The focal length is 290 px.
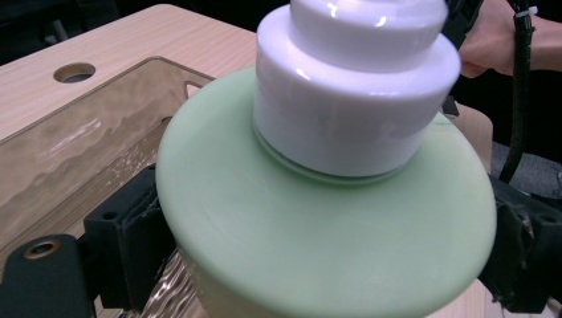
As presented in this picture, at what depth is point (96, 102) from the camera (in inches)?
9.70

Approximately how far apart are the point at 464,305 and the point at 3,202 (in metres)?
0.365

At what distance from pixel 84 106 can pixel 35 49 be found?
1.606 meters

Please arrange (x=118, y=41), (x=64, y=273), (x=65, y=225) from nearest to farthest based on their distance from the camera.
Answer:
1. (x=64, y=273)
2. (x=65, y=225)
3. (x=118, y=41)

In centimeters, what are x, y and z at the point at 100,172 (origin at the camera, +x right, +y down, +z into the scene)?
(-17.3, 1.3, 27.4)

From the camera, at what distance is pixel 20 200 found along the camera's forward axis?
22.2 cm

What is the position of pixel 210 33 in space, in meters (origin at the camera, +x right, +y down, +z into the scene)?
(-0.119, -0.211, 0.481)

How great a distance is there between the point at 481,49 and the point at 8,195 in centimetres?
40.9

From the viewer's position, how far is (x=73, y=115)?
233 mm

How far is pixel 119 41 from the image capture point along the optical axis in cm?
44.1

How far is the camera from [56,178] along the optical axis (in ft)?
0.793

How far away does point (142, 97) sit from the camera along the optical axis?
0.289 m

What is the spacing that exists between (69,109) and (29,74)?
0.738 feet

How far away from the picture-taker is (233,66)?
42.3 centimetres

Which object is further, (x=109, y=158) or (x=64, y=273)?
(x=109, y=158)

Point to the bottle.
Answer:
[318, 244]

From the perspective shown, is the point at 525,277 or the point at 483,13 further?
the point at 483,13

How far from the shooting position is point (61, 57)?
40.2 centimetres
